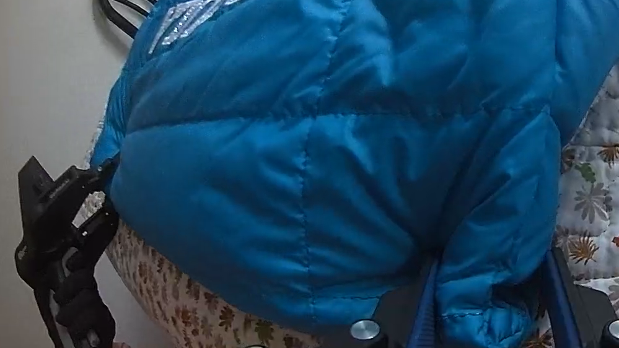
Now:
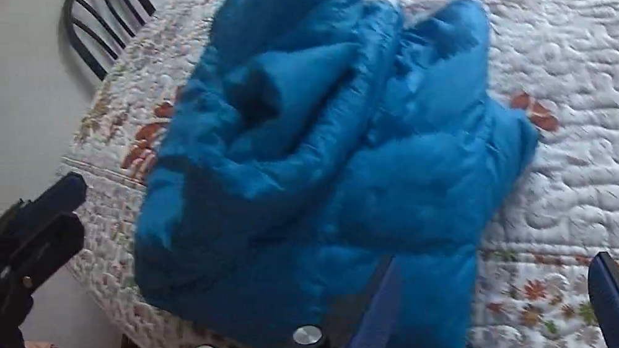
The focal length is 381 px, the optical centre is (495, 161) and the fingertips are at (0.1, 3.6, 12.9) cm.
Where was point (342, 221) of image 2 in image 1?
[332, 78]
